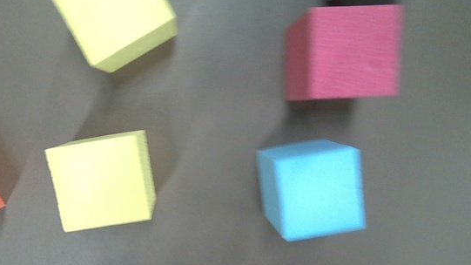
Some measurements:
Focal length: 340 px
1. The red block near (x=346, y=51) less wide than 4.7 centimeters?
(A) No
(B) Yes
(A) No
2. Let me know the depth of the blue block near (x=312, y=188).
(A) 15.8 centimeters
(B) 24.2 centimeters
(B) 24.2 centimeters
